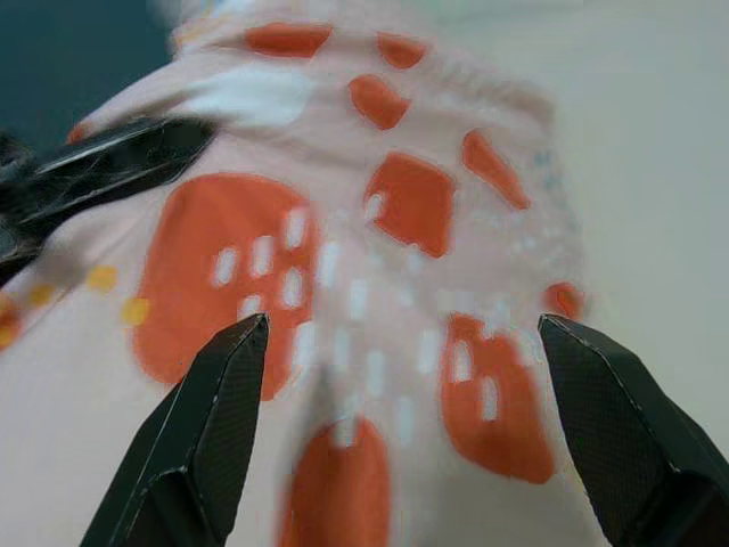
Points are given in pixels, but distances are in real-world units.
How far is point <329, 37> away from point <9, 326>?

approx. 191 mm

how far away is the pillow near <375, 217> from the camera in this shot

approx. 207 mm

What's the extra depth of point <275, 161> beyond point <461, 341>?

approx. 30 mm

In this picture, how far from the camera is point <329, 37>?

approx. 237 mm

